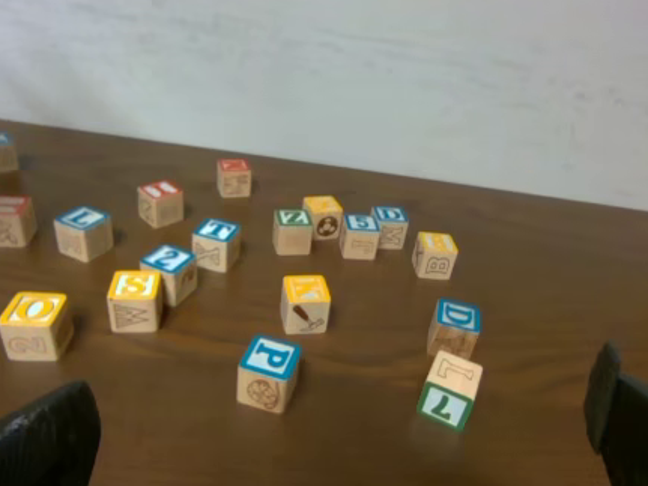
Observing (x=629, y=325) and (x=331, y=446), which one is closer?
(x=331, y=446)

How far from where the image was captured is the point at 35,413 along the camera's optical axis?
0.078m

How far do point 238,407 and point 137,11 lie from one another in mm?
451

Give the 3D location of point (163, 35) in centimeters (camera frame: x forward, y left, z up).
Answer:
(54.5, 17.7, 23.0)

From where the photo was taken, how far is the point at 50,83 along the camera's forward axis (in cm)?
57.9

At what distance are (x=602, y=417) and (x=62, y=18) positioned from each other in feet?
2.067

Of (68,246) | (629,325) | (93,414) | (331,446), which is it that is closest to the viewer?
(93,414)

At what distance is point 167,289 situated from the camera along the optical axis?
13.68 inches

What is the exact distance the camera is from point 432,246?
0.420m

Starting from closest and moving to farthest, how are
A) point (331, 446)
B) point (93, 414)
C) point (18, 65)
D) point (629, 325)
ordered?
point (93, 414), point (331, 446), point (629, 325), point (18, 65)

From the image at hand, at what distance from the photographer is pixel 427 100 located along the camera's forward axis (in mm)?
569

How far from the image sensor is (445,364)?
0.298m

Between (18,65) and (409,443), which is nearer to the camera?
(409,443)

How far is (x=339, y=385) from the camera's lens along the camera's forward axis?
0.315m

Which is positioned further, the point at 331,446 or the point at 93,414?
the point at 331,446

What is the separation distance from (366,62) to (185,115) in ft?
0.731

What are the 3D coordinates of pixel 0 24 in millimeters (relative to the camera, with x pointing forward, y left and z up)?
(547, 356, 241)

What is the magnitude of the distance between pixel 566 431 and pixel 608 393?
26.2cm

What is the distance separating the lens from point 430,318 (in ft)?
1.259

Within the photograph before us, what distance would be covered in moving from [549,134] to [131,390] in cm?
53.3

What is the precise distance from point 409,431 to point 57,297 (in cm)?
23.1

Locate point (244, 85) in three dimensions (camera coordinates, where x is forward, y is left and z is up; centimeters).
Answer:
(57.0, 9.2, 18.3)

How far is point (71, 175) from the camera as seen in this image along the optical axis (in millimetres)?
506
